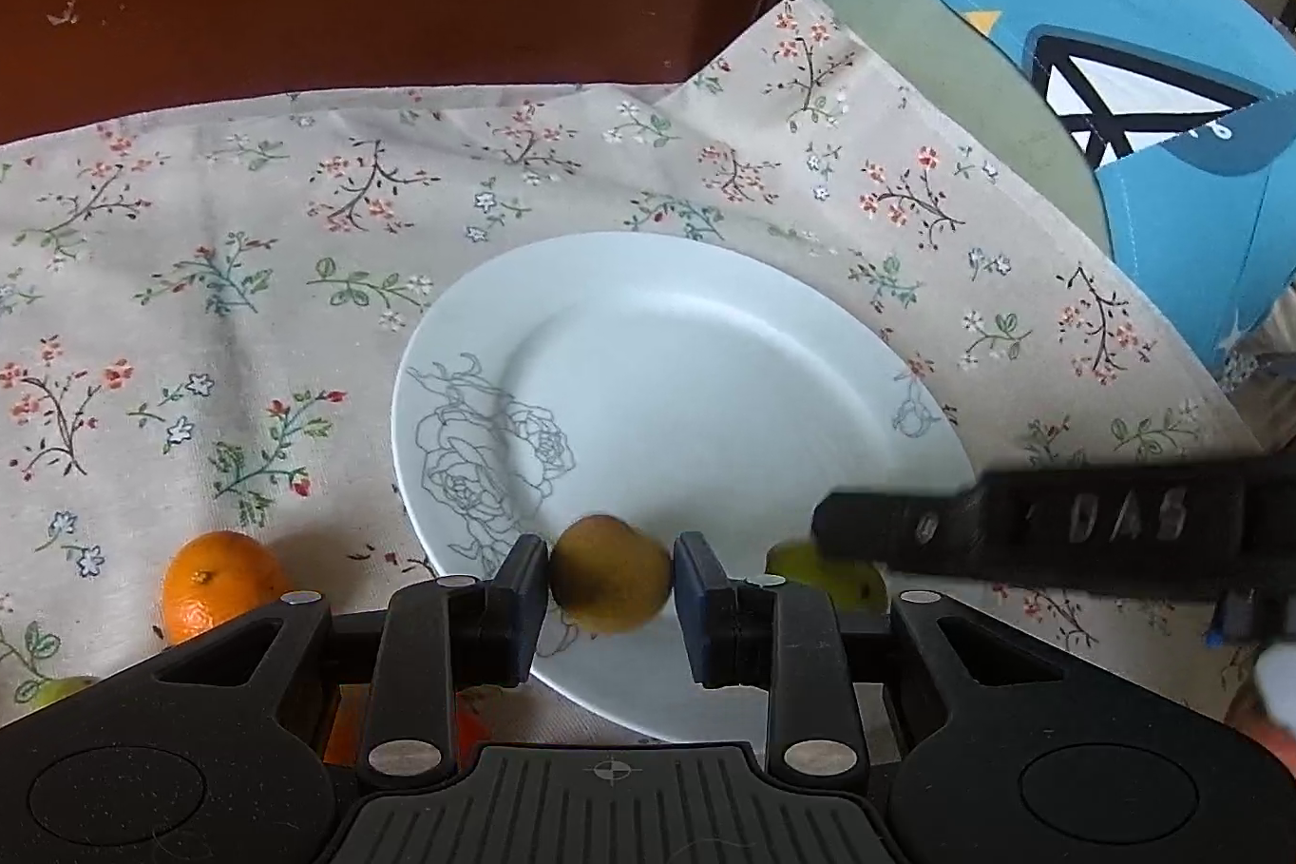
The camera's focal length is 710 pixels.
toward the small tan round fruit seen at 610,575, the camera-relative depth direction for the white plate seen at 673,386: closer
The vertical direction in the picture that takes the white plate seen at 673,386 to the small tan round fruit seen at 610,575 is down.
